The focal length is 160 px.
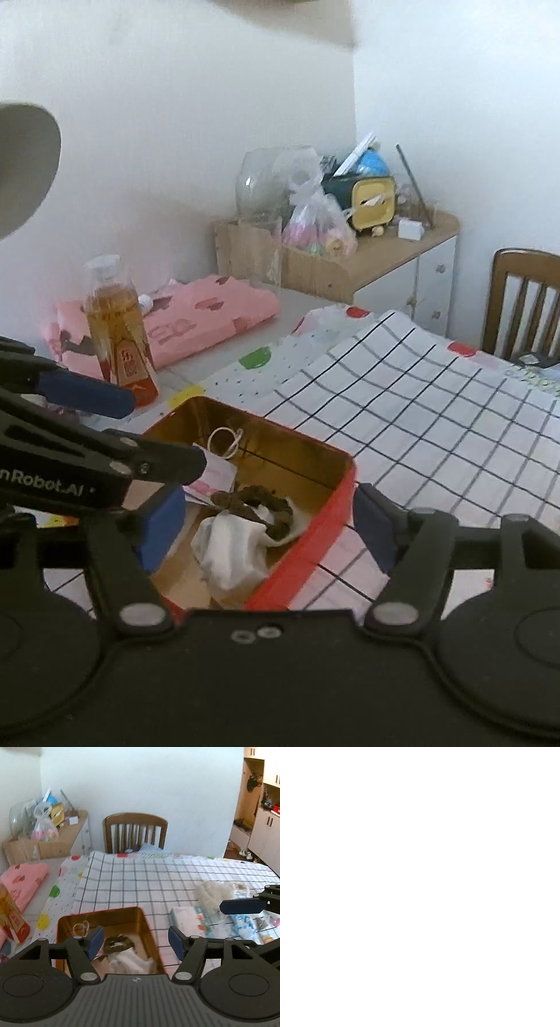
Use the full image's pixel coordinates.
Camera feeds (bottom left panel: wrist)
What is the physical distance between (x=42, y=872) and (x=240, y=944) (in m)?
0.574

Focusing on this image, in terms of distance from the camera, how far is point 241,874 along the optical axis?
1.939 ft

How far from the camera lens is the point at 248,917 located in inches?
15.50

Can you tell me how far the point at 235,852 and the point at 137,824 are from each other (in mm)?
2258

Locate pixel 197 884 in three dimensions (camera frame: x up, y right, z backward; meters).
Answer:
(0.011, 0.192, -0.519)

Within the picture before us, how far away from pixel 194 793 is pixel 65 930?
1274mm

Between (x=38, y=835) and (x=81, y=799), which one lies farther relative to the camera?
(x=81, y=799)

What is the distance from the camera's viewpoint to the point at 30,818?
56.3cm

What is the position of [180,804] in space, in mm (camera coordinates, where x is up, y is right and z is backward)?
(649, 324, -1129)

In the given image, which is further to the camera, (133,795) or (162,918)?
(133,795)

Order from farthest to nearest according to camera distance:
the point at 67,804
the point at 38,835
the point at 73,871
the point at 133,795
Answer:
1. the point at 133,795
2. the point at 67,804
3. the point at 38,835
4. the point at 73,871

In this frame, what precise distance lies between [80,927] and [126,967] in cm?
14.4

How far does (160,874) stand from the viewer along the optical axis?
1.787 ft

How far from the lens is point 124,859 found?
1.981 feet

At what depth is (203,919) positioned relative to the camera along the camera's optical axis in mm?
374

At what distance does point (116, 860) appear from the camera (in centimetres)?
59.5

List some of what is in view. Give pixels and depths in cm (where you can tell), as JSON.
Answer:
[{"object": "tissue pack", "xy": [189, 921], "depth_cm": 36.6}, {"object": "amber bottle", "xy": [2, 908], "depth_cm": 23.8}, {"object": "red tin", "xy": [101, 912], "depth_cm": 32.9}, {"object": "crumpled white cloth", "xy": [129, 962], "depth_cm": 25.3}, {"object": "wooden chair", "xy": [136, 831], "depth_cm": 118.1}, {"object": "brown scrunchie", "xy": [117, 942]}]

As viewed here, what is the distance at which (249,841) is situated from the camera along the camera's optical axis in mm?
2300
